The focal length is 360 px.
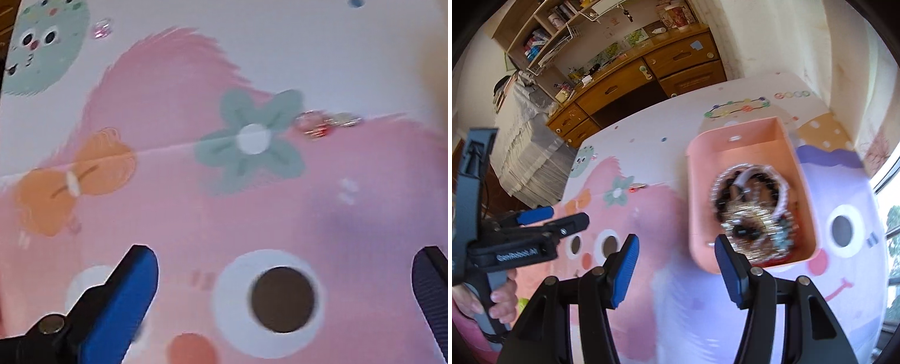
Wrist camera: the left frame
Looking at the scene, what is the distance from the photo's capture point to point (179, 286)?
0.227m

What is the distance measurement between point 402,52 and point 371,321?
0.187 m

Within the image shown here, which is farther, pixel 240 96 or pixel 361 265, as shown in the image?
pixel 240 96

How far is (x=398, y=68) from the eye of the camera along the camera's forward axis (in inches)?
8.85

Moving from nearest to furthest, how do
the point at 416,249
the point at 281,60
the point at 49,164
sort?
the point at 416,249
the point at 281,60
the point at 49,164

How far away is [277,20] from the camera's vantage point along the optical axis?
252mm

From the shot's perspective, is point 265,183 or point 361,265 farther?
point 265,183

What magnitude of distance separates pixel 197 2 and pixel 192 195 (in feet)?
0.517

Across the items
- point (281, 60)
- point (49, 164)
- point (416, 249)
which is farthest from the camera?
point (49, 164)

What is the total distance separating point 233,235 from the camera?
0.743 feet

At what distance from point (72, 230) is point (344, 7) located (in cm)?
26.4

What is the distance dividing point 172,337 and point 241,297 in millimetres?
55

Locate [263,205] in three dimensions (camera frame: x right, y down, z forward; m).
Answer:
(0.025, 0.015, 0.226)

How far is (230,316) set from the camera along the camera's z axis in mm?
216

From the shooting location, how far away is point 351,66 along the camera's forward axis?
233mm

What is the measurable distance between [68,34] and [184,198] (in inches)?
7.70

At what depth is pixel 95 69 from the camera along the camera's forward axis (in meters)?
0.278

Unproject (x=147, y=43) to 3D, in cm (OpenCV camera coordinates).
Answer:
(-6.4, -10.9, 27.3)

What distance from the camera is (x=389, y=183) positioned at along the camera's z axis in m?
0.211

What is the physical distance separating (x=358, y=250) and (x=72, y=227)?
0.652ft

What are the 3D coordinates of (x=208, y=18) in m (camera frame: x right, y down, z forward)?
(-0.015, -0.127, 0.266)

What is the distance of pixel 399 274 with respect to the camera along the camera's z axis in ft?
0.651

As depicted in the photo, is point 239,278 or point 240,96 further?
point 240,96
